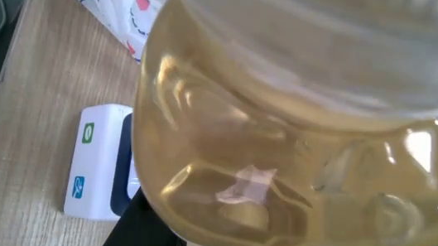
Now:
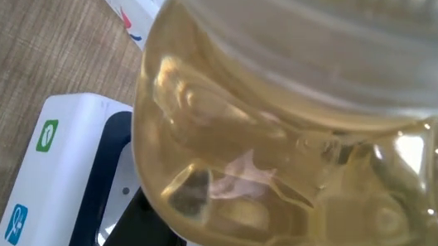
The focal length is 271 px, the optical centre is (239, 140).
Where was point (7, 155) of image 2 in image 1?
[65, 147]
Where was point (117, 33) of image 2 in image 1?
[124, 56]
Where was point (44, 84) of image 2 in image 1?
[81, 99]
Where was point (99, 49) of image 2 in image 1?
[113, 70]
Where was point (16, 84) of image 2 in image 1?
[65, 100]
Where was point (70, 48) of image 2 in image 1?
[94, 72]
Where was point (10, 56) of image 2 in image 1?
[59, 82]
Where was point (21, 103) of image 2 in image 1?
[69, 112]
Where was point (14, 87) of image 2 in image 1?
[64, 102]
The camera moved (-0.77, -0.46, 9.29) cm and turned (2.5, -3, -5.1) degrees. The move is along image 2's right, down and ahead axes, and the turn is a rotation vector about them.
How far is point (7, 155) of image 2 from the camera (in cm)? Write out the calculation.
Match in image 1: (65, 147)
Lens distortion: small
Corrected for the turn = (65, 147) rotated by (-2.5, 3, 5.1) degrees = (84, 144)
Shift in x = 84 - 7 = 77 px
Pixels from centre = 84 - 239 = -155 px
Depth = (focal length · move right - pixels from centre · move ahead) / shift = (271 · (-0.77) - (-155) · 9.29) / 77 = (-208.67 - (-1439.95)) / 77 = 1231.28 / 77 = 16.0 cm
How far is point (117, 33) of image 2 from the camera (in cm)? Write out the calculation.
Match in image 1: (124, 56)
Lens distortion: small
Corrected for the turn = (124, 56) rotated by (-2.5, 3, 5.1) degrees = (149, 61)
Shift in x = 149 - 117 = 32 px
Pixels from centre = 149 - 239 = -90 px
Depth = (focal length · move right - pixels from centre · move ahead) / shift = (271 · (-0.77) - (-90) · 9.29) / 32 = (-208.67 - (-836.1)) / 32 = 627.43 / 32 = 19.6 cm
